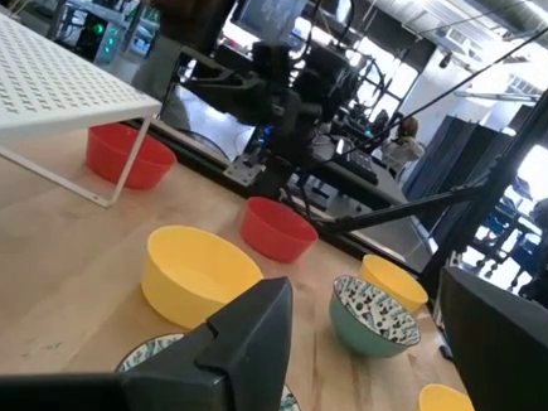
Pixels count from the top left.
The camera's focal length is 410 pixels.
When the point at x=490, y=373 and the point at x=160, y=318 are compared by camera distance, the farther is the point at x=160, y=318.
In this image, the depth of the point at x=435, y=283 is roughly 75.5 cm.
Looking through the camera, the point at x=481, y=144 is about 444.5 cm away.
